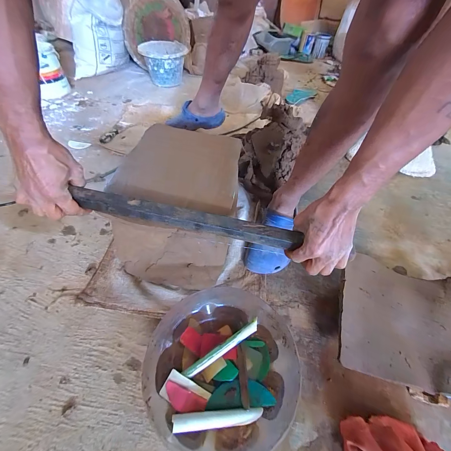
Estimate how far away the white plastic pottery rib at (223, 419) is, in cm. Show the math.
Edges: (172, 424), (261, 416)
Real size: about 14.9 cm
Size in the image = sqrt((261 - 172)^2 + (424 - 416)^2) = 89 px
Focal length: about 230 px
Distance from the camera = focal length * real size / size in the image = 230 * 14.9 / 89 = 38.5 cm
